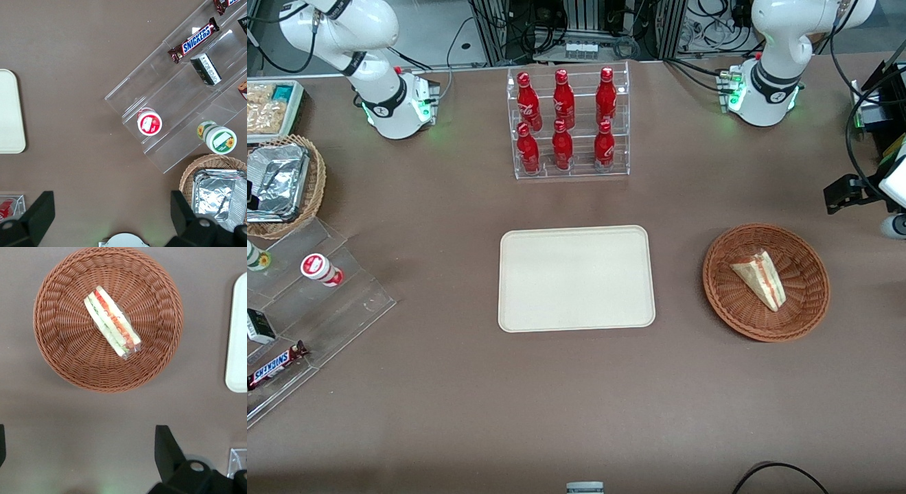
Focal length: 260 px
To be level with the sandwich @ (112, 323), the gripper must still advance 30.7 centimeters.
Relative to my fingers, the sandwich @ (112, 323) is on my right.
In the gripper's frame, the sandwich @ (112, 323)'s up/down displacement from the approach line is 4.4 centimeters up.
